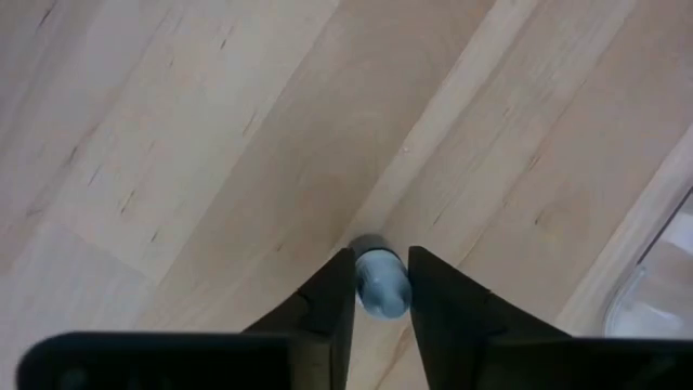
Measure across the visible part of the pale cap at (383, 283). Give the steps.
Physical span ≈ 2.2 cm
Endpoints: (381, 249), (386, 319)
Span in the image = √((386 − 381)² + (319 − 249)²) = 70 px
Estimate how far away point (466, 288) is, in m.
0.075
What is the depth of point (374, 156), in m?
0.131
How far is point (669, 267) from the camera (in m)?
0.151
